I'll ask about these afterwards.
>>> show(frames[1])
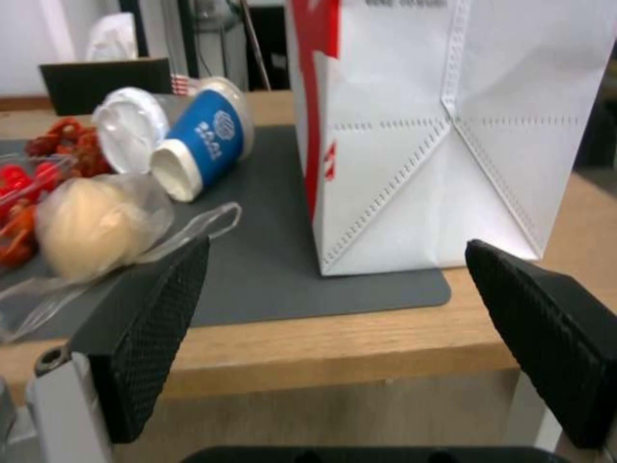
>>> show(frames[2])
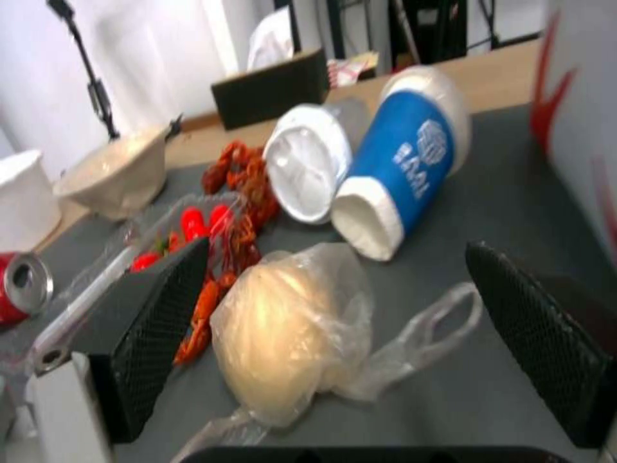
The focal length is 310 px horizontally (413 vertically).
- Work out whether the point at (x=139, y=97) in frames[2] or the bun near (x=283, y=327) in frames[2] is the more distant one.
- Probably the point at (x=139, y=97) in frames[2].
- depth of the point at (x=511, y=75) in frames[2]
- It's roughly 0.458 metres from the lens.
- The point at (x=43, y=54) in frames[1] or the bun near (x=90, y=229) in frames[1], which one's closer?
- That would be the bun near (x=90, y=229) in frames[1].
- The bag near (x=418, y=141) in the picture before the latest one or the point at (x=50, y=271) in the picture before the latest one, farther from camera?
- The point at (x=50, y=271) in the picture before the latest one is the farther one.
